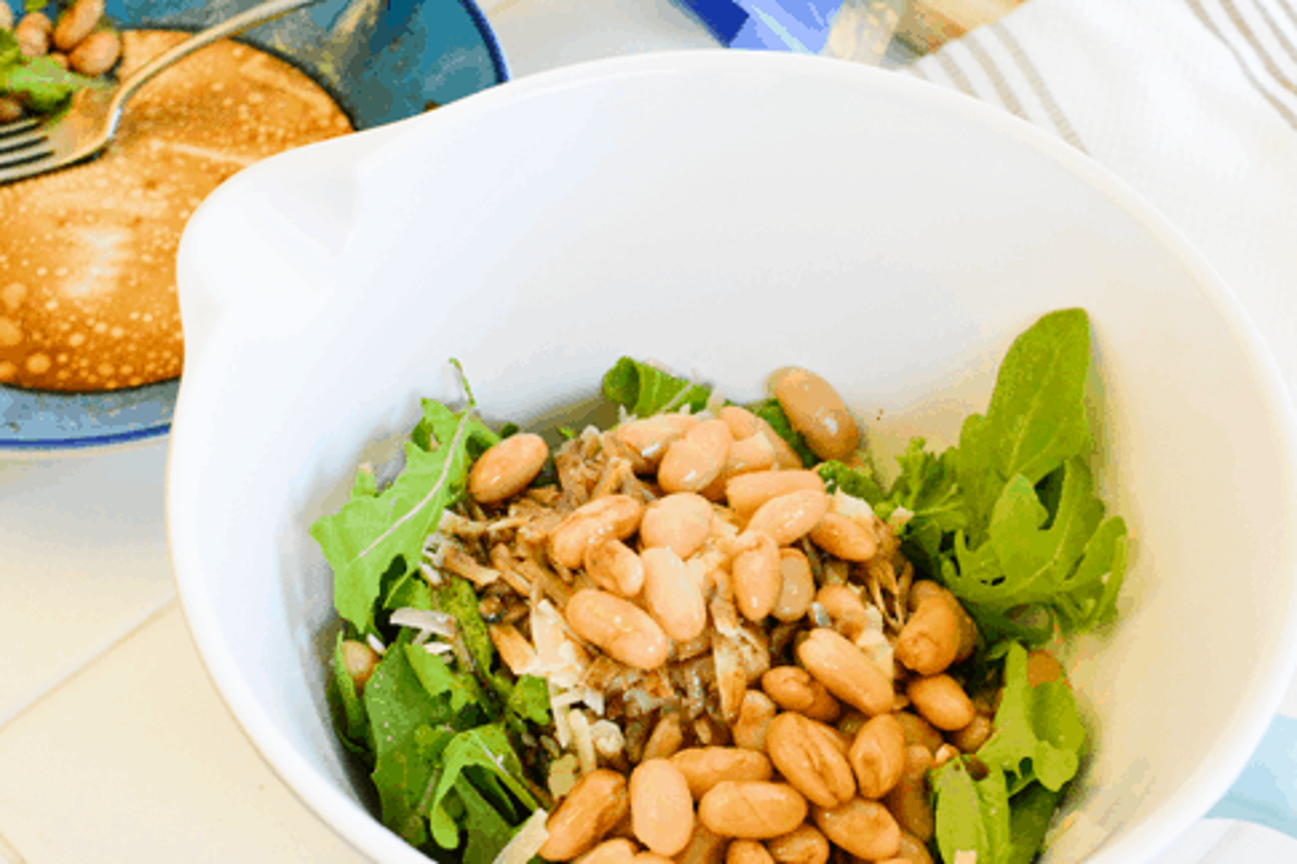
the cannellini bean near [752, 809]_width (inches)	0.5
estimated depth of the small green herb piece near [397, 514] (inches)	13.9
